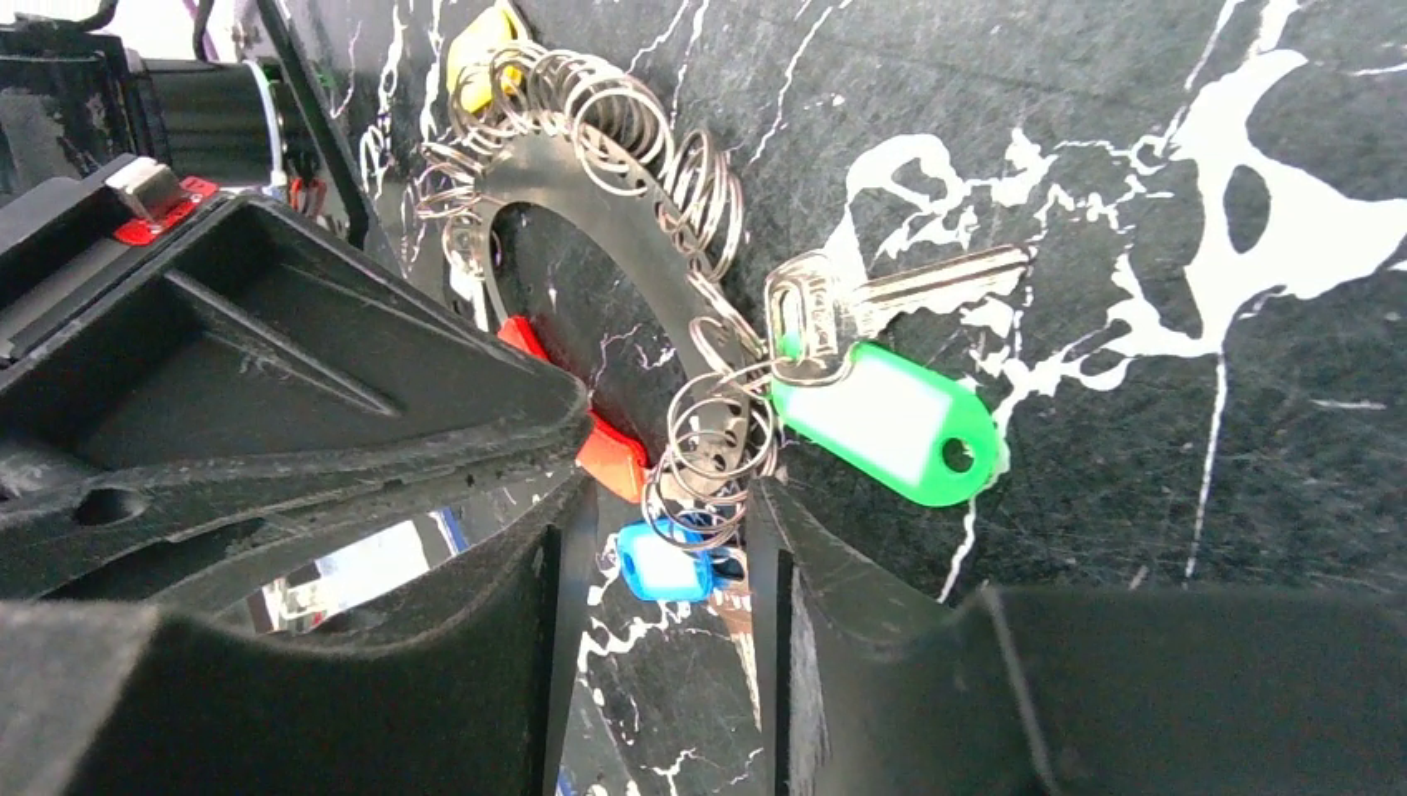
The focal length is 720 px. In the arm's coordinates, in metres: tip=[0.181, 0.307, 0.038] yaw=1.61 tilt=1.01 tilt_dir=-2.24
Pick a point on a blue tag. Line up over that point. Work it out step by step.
Blue tag: pixel (666, 572)
Going straight down, the gripper lands at: (734, 468)
Offset right in the image ≈ -0.028 m
Offset up in the image ≈ -0.039 m
Image right, in the arm's axes = (cos(yaw), sin(yaw)) = (cos(1.61), sin(1.61)) = (-0.039, 0.999)
Image up, in the arm's axes = (-sin(yaw), cos(yaw)) = (-0.999, -0.039)
Move = offset right * image right + offset up * image up = -0.028 * (-0.039, 0.999) + (-0.039) * (-0.999, -0.039) = (0.040, -0.026) m
Target = tip + move = (0.181, 0.307) + (0.040, -0.026) = (0.221, 0.281) m
Length of the move = sqrt(0.040^2 + (-0.026)^2) = 0.048 m
Lined up to begin with (within 0.02 m)? 0.048 >= 0.02, so no
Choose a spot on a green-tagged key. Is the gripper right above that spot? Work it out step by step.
Green-tagged key: pixel (896, 418)
Going straight down, the gripper lands at: (734, 468)
Offset right in the image ≈ 0.044 m
Offset up in the image ≈ 0.022 m
Image right, in the arm's axes = (cos(yaw), sin(yaw)) = (cos(1.61), sin(1.61)) = (-0.039, 0.999)
Image up, in the arm's axes = (-sin(yaw), cos(yaw)) = (-0.999, -0.039)
Move = offset right * image right + offset up * image up = 0.044 * (-0.039, 0.999) + 0.022 * (-0.999, -0.039) = (-0.024, 0.043) m
Target = tip + move = (0.181, 0.307) + (-0.024, 0.043) = (0.157, 0.350) m
Length of the move = sqrt((-0.024)^2 + 0.043^2) = 0.049 m
Lined up (within 0.02 m)? 0.049 >= 0.02, so no
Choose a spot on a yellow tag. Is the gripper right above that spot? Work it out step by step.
Yellow tag: pixel (481, 42)
Going straight down, the gripper lands at: (734, 468)
Offset right in the image ≈ -0.108 m
Offset up in the image ≈ 0.101 m
Image right, in the arm's axes = (cos(yaw), sin(yaw)) = (cos(1.61), sin(1.61)) = (-0.039, 0.999)
Image up, in the arm's axes = (-sin(yaw), cos(yaw)) = (-0.999, -0.039)
Move = offset right * image right + offset up * image up = -0.108 * (-0.039, 0.999) + 0.101 * (-0.999, -0.039) = (-0.097, -0.112) m
Target = tip + move = (0.181, 0.307) + (-0.097, -0.112) = (0.084, 0.195) m
Length of the move = sqrt((-0.097)^2 + (-0.112)^2) = 0.148 m
Lined up (within 0.02 m)? 0.148 >= 0.02, so no
